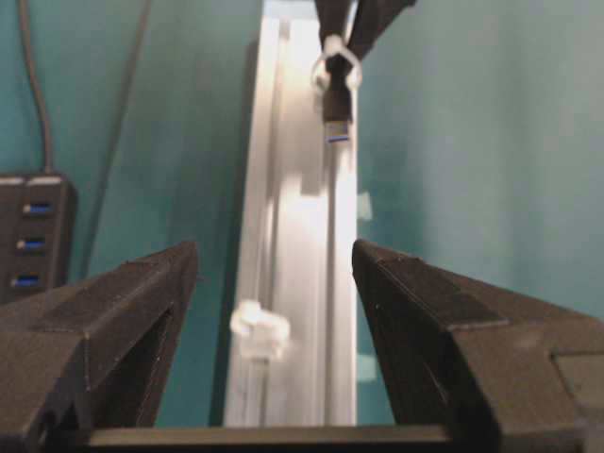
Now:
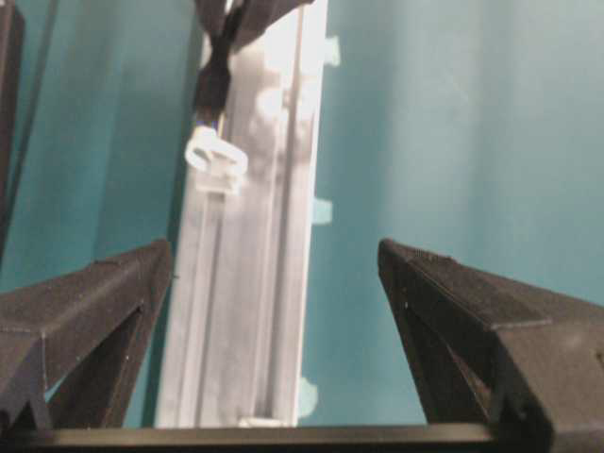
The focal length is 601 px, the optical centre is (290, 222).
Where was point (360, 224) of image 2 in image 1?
hidden
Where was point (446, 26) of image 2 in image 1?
[472, 176]
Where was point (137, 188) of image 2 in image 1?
[183, 350]
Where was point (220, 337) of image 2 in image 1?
out of view
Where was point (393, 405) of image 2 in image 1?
out of view
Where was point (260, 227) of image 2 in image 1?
[305, 387]
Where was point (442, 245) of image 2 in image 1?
hidden
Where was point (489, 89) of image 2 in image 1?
[520, 233]
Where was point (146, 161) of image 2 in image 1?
[191, 323]
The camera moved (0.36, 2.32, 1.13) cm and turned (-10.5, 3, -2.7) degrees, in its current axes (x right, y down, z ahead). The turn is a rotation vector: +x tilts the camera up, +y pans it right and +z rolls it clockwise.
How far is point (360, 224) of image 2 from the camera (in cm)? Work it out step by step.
Same point in image 1: hidden, so can't triangulate
Estimated depth ≈ 30.7 cm
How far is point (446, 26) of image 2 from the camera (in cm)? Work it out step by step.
Same point in image 1: (472, 176)
Lens distortion: small
With the camera's turn undone = (472, 176) rotated by (10.5, -3, 2.7) degrees = (448, 72)
Disparity in y = 72 - 26 = 46 px
Pixels from centre = 72 - 222 = -150 px
Depth = (focal length × move down - pixels from centre × move ahead) / disparity = (601 × 2.32 - (-150) × 1.13) / 46 = (1394.32 - (-169.5)) / 46 = 1563.82 / 46 = 34.0 cm
